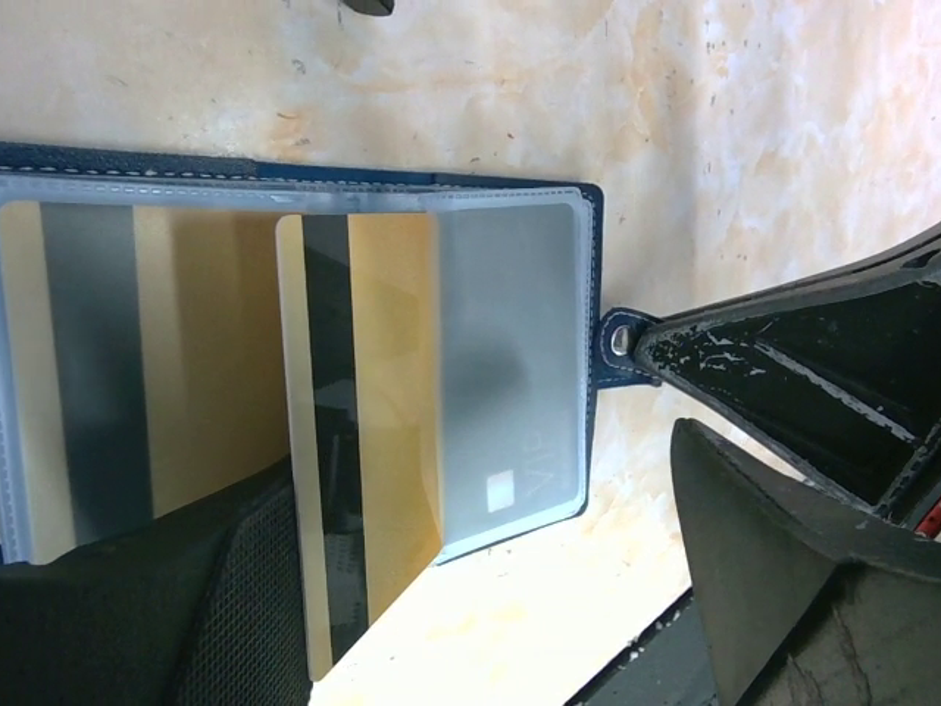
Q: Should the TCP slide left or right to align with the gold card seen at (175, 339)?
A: Left
